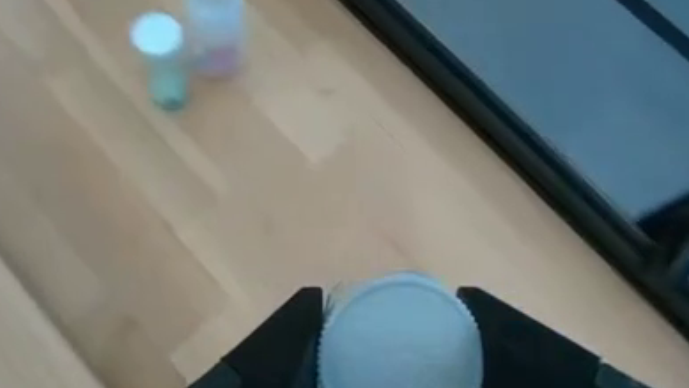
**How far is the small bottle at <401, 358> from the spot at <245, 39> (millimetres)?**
344 millimetres.

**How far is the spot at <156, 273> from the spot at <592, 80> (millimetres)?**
1419 millimetres.

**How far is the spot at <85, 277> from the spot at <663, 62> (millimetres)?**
1637 millimetres.

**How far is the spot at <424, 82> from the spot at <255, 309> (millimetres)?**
196 millimetres.

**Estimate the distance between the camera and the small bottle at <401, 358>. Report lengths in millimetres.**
83 millimetres.

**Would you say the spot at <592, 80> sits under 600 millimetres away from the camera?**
No.

